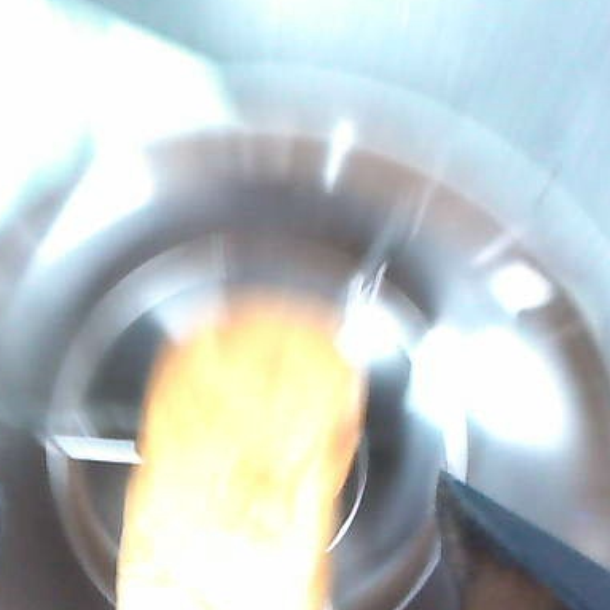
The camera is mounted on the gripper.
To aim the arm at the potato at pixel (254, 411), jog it 0.7 cm to the right and 0.1 cm up.
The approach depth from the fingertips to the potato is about 3.1 cm.
